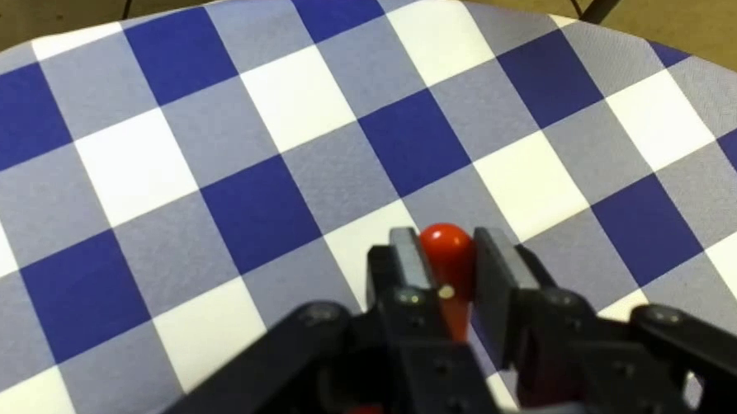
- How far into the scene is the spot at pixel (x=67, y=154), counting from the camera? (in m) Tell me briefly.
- The z-distance from the camera to the spot at pixel (x=67, y=154) is 0.259 m.
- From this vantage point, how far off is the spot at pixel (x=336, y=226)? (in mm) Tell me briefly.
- The spot at pixel (x=336, y=226) sits 271 mm from the camera.
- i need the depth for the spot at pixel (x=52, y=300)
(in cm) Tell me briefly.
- The camera sees the spot at pixel (x=52, y=300) at a depth of 24.2 cm.
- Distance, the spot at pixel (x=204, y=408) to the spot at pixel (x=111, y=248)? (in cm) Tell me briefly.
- The distance from the spot at pixel (x=204, y=408) to the spot at pixel (x=111, y=248) is 18.0 cm.
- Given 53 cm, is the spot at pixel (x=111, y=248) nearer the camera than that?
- yes
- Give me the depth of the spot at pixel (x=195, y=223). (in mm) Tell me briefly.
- The camera sees the spot at pixel (x=195, y=223) at a depth of 261 mm.
